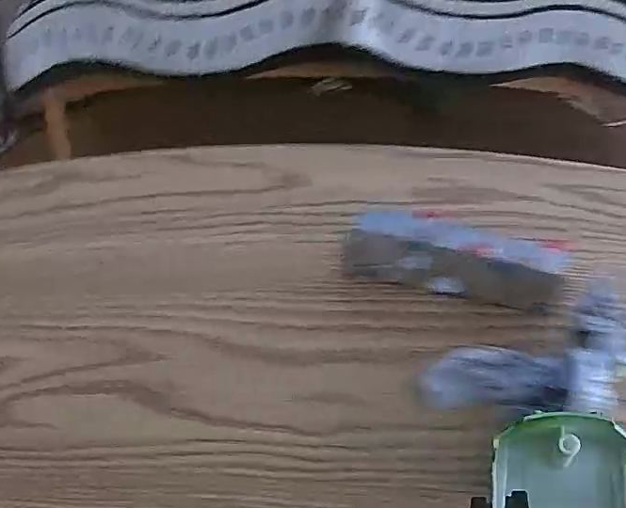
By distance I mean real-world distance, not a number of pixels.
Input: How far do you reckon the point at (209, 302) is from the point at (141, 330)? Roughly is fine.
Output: 0.04 m
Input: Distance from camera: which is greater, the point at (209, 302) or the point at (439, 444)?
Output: The point at (209, 302)
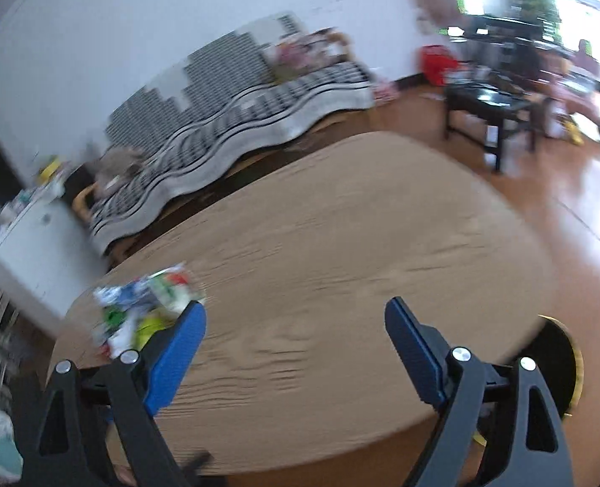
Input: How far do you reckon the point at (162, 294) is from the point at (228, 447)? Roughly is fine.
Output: 0.24 m
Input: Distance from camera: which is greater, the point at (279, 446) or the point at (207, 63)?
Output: The point at (207, 63)
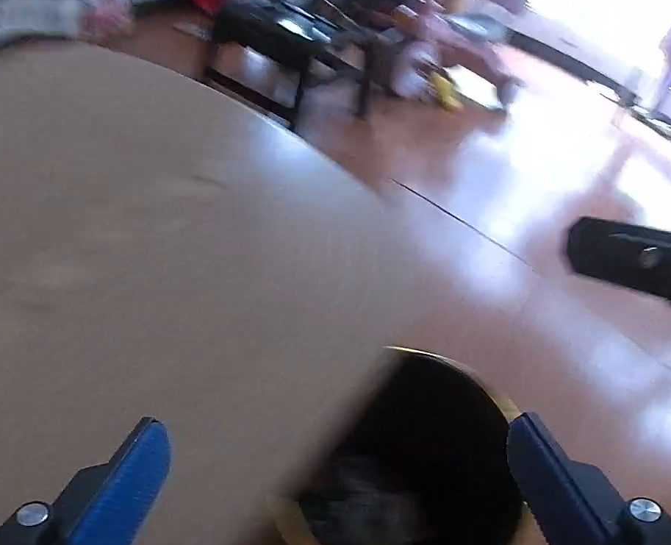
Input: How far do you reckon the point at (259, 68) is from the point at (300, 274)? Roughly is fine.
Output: 1.46 m
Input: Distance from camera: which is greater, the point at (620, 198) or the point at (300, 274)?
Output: The point at (620, 198)
